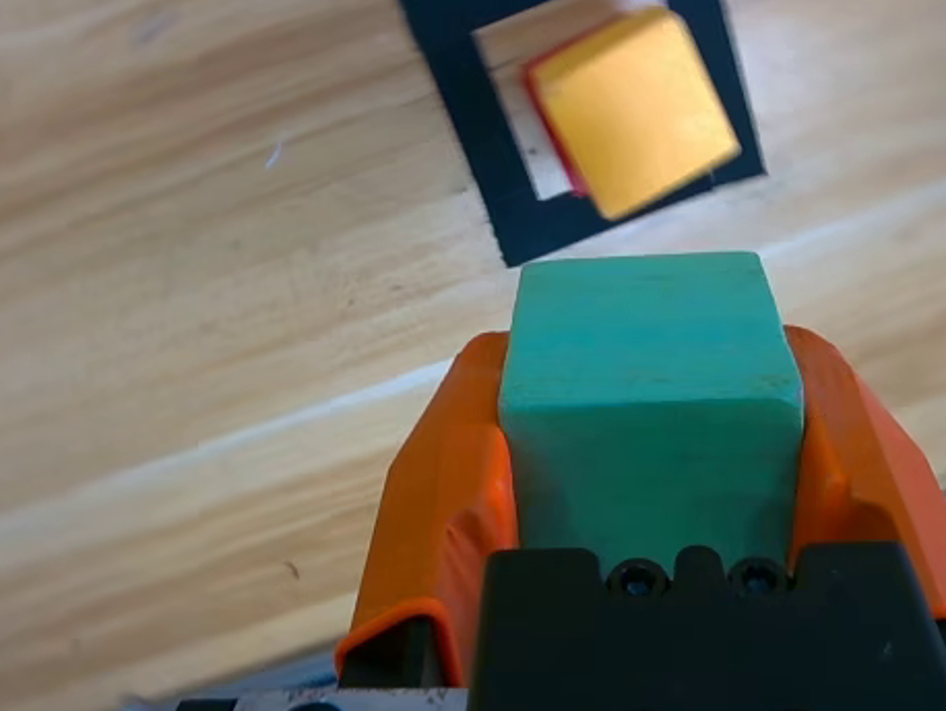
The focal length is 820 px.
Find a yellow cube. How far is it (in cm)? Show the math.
Location: (624, 96)
Endpoints: (561, 148), (707, 75)
Size in pixels = sqrt((707 - 561)^2 + (148 - 75)^2) = 163 px
True size ≈ 4.1 cm
Distance from the camera = focal length * true size / size in pixels = 820 * 4.1 / 163 = 20.6 cm
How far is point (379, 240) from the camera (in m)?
0.296
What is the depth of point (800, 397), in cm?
11.0
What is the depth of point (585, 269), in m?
0.135
